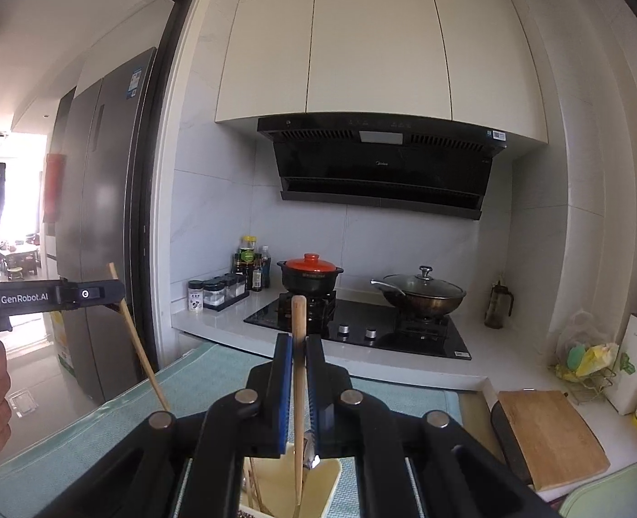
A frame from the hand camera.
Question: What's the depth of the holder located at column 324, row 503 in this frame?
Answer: Approximately 22.8 cm

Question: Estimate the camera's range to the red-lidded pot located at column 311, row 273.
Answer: Approximately 97.1 cm

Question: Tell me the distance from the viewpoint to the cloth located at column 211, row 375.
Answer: Approximately 64.7 cm

